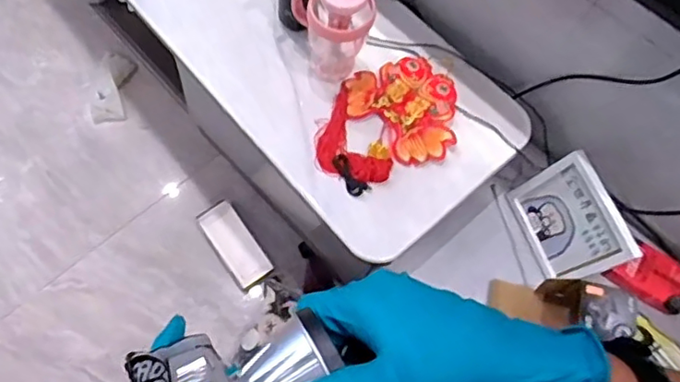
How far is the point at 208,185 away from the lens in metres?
1.678

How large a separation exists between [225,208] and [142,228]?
0.733ft

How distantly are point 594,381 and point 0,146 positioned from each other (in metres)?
1.620

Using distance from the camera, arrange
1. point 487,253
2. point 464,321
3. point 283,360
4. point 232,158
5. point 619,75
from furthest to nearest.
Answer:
point 232,158 > point 487,253 > point 619,75 > point 464,321 > point 283,360

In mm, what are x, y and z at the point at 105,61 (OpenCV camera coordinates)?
(-700, -384, 1633)

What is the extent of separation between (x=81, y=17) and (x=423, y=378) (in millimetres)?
1665

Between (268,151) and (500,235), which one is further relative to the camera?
(500,235)

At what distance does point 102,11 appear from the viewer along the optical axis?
59.45 inches

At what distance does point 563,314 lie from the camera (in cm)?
103.9

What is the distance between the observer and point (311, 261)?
1.419 metres

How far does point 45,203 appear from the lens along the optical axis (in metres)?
1.465

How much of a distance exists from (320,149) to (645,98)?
0.507m

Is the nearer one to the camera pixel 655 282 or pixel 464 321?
pixel 464 321

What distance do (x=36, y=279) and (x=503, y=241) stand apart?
1.101 metres

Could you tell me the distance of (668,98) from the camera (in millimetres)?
931

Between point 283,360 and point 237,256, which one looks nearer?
point 283,360

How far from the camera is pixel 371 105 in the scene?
995 mm

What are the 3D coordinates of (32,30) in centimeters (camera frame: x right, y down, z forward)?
(-93.8, -48.4, 163.0)

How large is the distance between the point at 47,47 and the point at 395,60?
3.731ft

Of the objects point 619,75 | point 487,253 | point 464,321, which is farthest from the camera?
point 487,253

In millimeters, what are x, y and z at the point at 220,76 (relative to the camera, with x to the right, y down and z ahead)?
(-215, -206, 1012)

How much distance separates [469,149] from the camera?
3.331 ft

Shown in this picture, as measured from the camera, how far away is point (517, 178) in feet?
3.747
